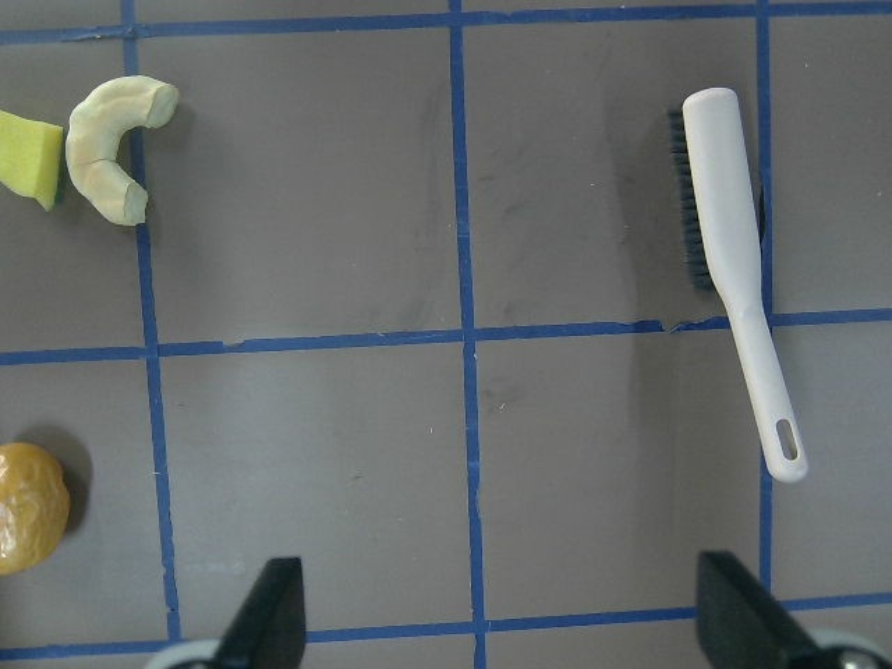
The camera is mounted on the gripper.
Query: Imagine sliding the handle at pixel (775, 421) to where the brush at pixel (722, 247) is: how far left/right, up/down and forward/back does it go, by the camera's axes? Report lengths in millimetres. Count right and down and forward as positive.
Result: [-33, -121, 9]
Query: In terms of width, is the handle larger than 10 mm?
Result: yes
